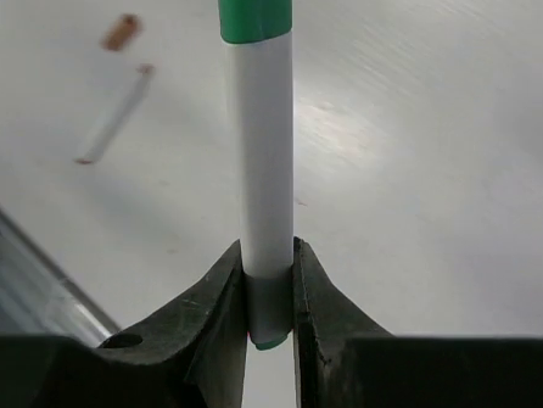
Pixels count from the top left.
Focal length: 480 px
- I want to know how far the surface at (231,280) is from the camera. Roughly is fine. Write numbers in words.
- eleven centimetres
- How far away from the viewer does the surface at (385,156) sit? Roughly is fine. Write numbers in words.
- twenty-eight centimetres
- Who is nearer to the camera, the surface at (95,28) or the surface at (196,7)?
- the surface at (196,7)
